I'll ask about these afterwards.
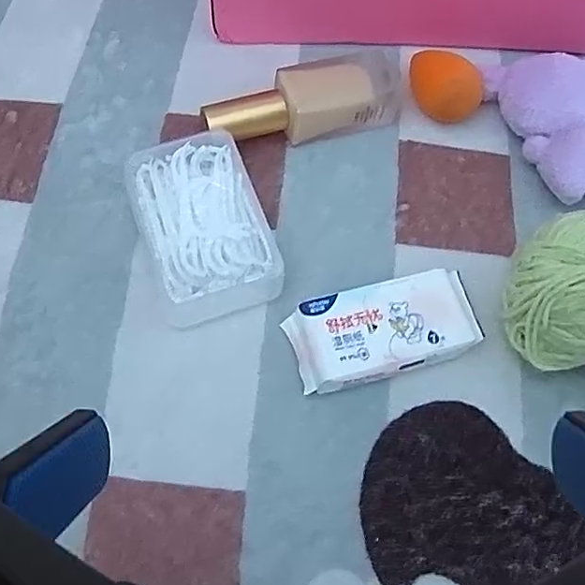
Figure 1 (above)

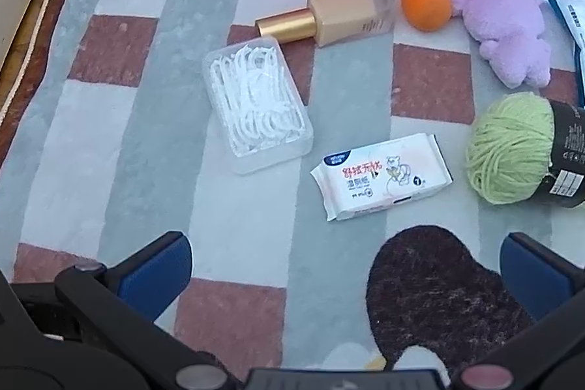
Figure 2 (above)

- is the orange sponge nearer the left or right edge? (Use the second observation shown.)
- right
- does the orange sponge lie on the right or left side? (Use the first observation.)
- right
